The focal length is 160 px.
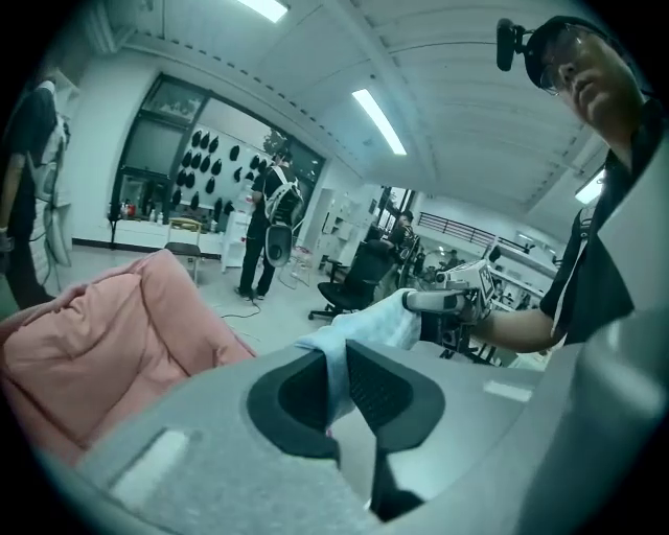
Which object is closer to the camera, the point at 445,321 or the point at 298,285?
the point at 445,321

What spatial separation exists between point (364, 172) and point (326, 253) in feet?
7.590

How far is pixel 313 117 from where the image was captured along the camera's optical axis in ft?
7.310

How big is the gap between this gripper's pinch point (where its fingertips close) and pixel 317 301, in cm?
222.5

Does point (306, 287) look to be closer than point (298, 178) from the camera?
Yes

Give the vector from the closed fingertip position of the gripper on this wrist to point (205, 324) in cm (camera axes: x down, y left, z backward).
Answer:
(12.5, 38.0, -24.2)

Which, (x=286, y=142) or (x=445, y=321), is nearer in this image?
(x=445, y=321)

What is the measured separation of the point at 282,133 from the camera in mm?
2371

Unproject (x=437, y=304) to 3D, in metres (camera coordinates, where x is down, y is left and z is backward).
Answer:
(0.056, -0.128, -0.179)

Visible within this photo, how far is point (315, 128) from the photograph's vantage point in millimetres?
2450

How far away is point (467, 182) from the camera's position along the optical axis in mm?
2177

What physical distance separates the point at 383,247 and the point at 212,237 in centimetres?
252.1

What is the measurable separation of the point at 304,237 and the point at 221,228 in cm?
169.6

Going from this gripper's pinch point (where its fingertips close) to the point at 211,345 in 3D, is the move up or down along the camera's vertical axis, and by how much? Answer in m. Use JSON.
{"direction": "down", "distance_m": 0.184}

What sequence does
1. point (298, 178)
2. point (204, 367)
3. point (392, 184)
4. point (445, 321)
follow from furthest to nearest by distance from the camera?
point (392, 184) > point (298, 178) > point (204, 367) > point (445, 321)

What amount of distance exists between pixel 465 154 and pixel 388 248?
1.892 metres

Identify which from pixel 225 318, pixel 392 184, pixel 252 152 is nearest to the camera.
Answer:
pixel 225 318

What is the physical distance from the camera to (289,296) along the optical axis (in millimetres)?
2108

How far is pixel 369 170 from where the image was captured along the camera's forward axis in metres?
3.494

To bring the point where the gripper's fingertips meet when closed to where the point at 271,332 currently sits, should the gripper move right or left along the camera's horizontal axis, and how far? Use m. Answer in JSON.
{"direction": "left", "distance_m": 0.636}

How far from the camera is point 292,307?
1.874 meters

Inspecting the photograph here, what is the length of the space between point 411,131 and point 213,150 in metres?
2.992

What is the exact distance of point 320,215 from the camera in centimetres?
322.0

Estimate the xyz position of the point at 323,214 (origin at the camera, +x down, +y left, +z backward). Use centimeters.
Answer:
(-96.8, 28.6, -317.5)

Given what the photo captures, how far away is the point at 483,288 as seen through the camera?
0.608 feet

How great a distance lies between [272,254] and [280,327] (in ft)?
2.515

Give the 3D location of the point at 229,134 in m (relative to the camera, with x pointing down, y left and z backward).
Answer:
(-2.026, 1.714, -1.801)
